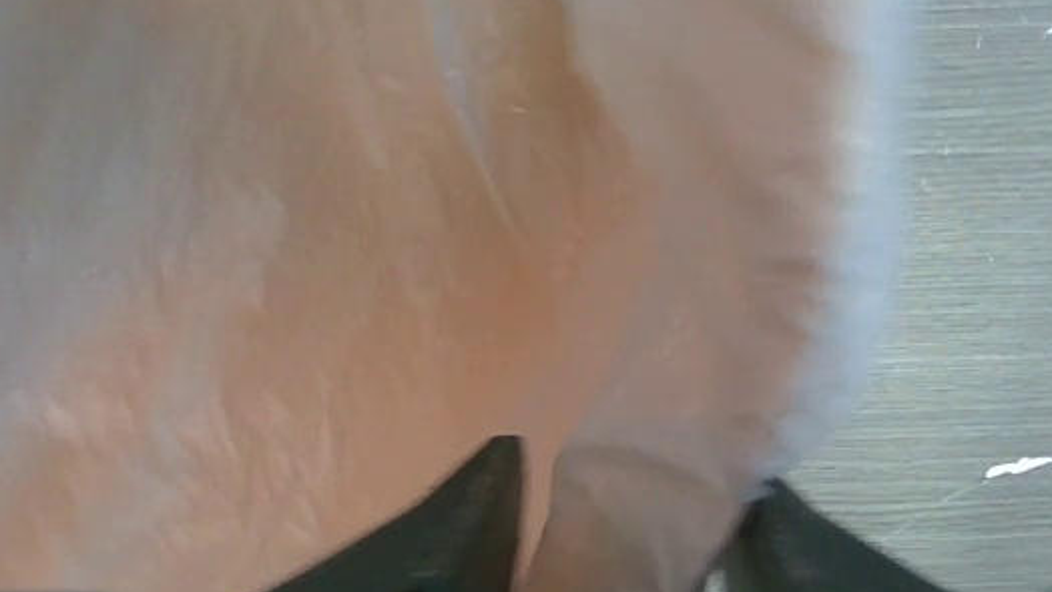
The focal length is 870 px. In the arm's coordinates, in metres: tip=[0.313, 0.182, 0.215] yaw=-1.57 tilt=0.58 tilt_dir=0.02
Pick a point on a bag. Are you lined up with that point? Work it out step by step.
Bag: at (332, 173)
Spot straight below the gripper: (614, 461)
Error right in the image ≈ -0.108 m
Error up in the image ≈ 0.033 m
Image right, in the arm's axes = (cos(yaw), sin(yaw)) = (cos(-1.57), sin(-1.57)) = (0.001, -1.000)
Image up, in the arm's axes = (-sin(yaw), cos(yaw)) = (1.000, 0.001)
Move = error right · image right + error up · image up = -0.108 · (0.001, -1.000) + 0.033 · (1.000, 0.001) = (0.033, 0.108) m
Target = tip + move = (0.313, 0.182) + (0.033, 0.108) = (0.346, 0.290) m
Length of the move = √(0.033² + 0.108²) = 0.113 m
Lined up (within 0.02 m)? 0.113 ≥ 0.02, so no
